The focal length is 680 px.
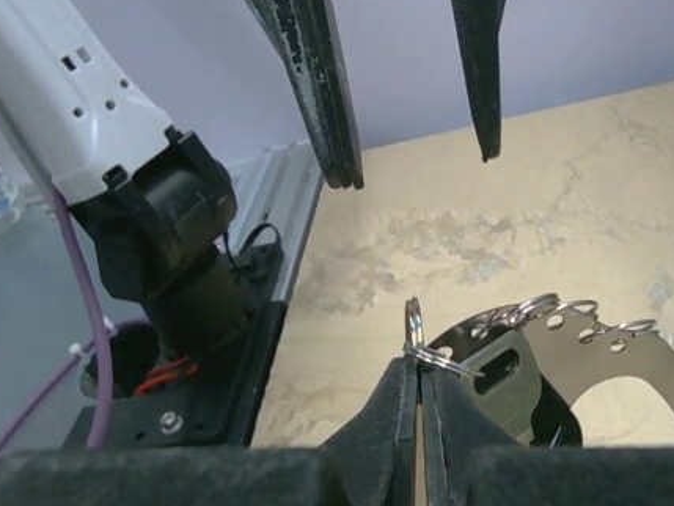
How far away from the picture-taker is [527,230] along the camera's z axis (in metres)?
0.498

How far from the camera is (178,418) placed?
44.2 cm

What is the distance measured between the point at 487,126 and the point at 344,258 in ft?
1.354

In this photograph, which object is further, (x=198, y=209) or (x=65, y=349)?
(x=65, y=349)

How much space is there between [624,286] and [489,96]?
323 millimetres

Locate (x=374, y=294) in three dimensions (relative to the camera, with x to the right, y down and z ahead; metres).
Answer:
(0.029, 0.030, 0.500)

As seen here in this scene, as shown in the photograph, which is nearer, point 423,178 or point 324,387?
point 324,387

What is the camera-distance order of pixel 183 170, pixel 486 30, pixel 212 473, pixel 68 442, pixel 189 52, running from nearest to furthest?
pixel 212 473
pixel 486 30
pixel 183 170
pixel 68 442
pixel 189 52

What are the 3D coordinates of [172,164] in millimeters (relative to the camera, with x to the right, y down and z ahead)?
(-97, -54, 425)

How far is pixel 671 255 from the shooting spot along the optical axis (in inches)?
16.67

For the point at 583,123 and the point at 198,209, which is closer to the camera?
the point at 198,209

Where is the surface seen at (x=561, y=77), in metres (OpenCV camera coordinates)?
(0.222, -0.173, 0.643)

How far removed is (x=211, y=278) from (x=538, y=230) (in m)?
0.235

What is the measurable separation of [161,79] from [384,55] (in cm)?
23.3

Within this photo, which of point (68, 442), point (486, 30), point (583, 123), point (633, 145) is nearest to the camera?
point (486, 30)

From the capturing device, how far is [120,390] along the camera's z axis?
49.1cm

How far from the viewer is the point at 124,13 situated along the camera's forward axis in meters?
0.685

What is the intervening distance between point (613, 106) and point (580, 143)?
0.072m

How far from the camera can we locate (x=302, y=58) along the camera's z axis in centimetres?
13.7

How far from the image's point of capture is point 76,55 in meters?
0.391

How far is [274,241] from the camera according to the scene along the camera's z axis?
1.963 ft

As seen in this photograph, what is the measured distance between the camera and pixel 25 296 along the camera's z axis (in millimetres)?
657

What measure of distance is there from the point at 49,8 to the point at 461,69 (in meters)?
0.393
